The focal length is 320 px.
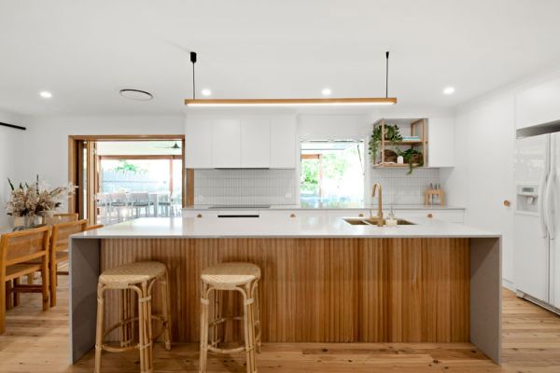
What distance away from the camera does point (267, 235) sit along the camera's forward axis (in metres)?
2.08

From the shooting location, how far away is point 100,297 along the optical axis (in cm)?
192

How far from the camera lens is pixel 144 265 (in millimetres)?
2162

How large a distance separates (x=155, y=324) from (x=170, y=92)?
2599mm

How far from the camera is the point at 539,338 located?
247cm

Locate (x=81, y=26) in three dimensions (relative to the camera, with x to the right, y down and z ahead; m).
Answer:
(-1.40, -1.13, 2.25)

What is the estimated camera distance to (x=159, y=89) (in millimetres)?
3678

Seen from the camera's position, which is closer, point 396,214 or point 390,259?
point 390,259

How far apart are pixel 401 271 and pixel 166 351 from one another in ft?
5.93

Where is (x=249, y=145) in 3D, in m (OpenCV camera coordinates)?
(-0.44, -0.59, 4.64)

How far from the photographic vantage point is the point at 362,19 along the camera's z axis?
7.04ft

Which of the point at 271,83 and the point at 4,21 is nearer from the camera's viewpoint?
the point at 4,21

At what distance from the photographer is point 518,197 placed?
327 cm

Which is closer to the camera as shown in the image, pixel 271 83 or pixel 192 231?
pixel 192 231

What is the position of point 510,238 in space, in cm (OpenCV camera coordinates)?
(253, 57, 350)

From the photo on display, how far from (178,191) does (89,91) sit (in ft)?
13.2

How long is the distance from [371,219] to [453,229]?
68 cm

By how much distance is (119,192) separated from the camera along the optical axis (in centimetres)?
735

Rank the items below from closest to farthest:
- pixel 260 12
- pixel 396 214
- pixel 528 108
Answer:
pixel 260 12 → pixel 528 108 → pixel 396 214

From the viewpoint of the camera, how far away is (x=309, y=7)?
79.7 inches

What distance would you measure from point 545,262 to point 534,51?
74.0 inches

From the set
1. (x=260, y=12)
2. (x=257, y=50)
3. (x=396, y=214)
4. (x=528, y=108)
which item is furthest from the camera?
(x=396, y=214)

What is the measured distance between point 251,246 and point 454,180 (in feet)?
11.7
